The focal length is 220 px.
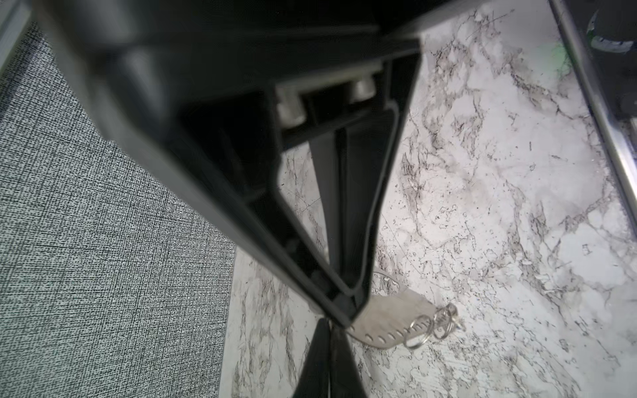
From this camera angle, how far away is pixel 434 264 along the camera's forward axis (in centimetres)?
31.7

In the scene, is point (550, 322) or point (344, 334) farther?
point (550, 322)

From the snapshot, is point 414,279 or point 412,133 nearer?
point 414,279

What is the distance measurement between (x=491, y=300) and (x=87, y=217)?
2.310ft

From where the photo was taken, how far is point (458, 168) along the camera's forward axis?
327 millimetres

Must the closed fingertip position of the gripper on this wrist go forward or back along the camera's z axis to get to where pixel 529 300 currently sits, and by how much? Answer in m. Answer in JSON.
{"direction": "forward", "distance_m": 0.156}

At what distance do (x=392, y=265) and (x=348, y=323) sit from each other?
11.69 inches

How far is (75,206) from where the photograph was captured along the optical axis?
0.431 meters

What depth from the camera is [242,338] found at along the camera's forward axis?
527 millimetres

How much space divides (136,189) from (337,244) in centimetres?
62.2

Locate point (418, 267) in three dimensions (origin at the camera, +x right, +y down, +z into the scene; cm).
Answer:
(13.4, 8.7, 32.8)

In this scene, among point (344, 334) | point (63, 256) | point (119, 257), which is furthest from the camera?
point (119, 257)

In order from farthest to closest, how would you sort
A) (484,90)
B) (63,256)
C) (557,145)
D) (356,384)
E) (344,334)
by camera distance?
(63,256) > (484,90) > (557,145) > (344,334) > (356,384)

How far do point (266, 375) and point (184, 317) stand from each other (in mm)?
254

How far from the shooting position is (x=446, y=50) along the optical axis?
38.2 centimetres

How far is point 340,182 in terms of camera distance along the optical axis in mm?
76

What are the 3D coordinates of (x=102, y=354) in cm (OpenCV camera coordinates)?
(-43.7, 27.1, 42.9)

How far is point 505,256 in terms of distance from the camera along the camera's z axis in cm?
27.2

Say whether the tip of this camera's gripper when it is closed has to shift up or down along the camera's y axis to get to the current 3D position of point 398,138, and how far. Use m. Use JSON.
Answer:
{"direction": "up", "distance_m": 0.069}

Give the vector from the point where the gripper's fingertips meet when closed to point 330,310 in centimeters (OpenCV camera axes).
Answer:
(0.2, -2.1, -2.7)

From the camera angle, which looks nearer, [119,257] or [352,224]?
[352,224]

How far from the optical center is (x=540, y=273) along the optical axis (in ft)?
0.821

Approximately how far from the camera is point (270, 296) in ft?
1.646

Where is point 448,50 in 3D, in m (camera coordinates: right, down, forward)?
(0.206, -0.246, 0.380)

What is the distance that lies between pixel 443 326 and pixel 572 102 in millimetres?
303

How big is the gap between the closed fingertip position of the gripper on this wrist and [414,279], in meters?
0.273

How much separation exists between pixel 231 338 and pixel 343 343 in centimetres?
59.9
